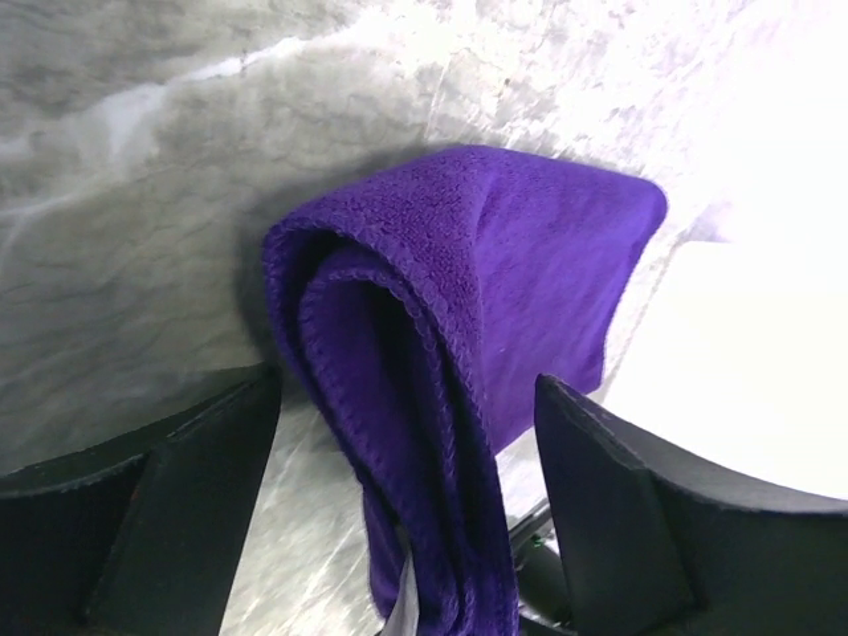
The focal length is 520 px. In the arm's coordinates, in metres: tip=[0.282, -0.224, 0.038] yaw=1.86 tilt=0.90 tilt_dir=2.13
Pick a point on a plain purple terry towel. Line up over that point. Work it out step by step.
Plain purple terry towel: pixel (534, 255)
Going straight down, the gripper lands at: (331, 339)
Gap right in the image ≈ 0.100 m
Gap up in the image ≈ -0.008 m (as if seen from straight overhead; perspective puts the point's pixel above the landing spot)
Image right, in the arm's axes = (cos(yaw), sin(yaw)) = (cos(1.86), sin(1.86)) = (-0.285, 0.958)
Image up, in the arm's axes = (-sin(yaw), cos(yaw)) = (-0.958, -0.285)
Move = gap right × image right + gap up × image up = 0.100 × (-0.285, 0.958) + (-0.008) × (-0.958, -0.285) = (-0.021, 0.098) m
Target = tip + move = (0.282, -0.224) + (-0.021, 0.098) = (0.261, -0.126) m
Distance to move = √((-0.021)² + 0.098²) = 0.100 m
Already lined up (within 0.02 m)? 0.100 ≥ 0.02, so no
